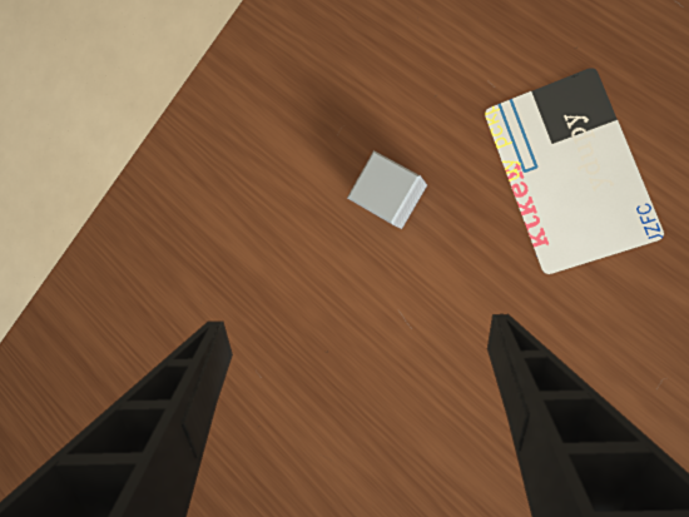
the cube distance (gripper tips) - 3.9 in
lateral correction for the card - Right
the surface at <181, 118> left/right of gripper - Left
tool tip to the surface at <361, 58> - 6.8 in
